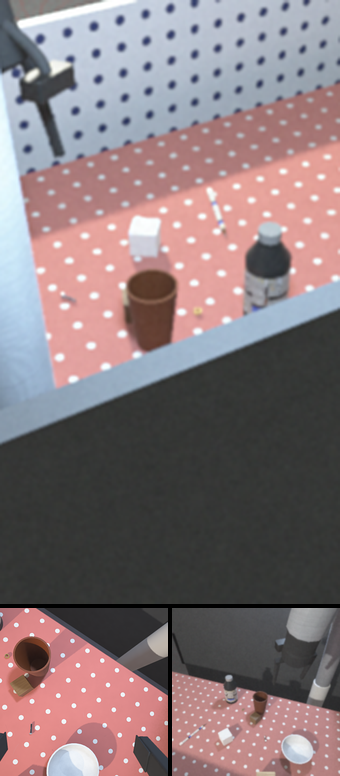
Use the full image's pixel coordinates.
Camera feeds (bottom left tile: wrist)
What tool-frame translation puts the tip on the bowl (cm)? right by 0.2, down by 19.5, forward by 20.2
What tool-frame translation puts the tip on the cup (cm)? left by 8.9, up by 4.3, forward by 25.9
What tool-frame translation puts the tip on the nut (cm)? left by 15.8, up by 4.3, forward by 27.6
